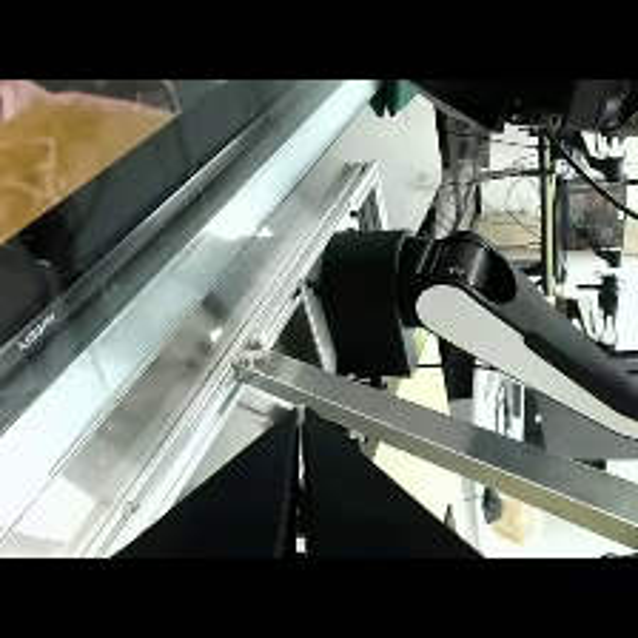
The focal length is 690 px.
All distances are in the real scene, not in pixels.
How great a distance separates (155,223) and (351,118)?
344mm

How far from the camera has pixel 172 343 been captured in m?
0.460

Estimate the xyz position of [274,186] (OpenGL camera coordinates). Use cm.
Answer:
(-1.9, 12.0, -57.2)

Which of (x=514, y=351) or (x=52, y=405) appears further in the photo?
(x=514, y=351)

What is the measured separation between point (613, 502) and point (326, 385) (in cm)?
18.5

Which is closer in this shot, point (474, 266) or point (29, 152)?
point (29, 152)

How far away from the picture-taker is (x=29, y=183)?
1.180 ft

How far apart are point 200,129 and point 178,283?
0.424 feet

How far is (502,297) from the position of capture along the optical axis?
563mm

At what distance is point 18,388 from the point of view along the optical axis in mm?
344

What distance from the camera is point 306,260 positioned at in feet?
1.964

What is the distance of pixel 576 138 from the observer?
104.75 inches

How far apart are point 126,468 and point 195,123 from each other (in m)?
0.249

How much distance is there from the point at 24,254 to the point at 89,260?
50 mm

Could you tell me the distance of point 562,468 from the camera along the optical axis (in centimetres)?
36.0

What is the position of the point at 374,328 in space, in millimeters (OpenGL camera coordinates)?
(69, 1, -613)

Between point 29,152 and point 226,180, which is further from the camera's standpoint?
point 226,180

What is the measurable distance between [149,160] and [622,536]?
1.156 ft

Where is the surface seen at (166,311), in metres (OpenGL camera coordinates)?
(-0.084, 0.012, -0.439)

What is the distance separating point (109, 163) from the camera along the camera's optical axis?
415 mm

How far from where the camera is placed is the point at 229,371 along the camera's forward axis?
1.610 feet
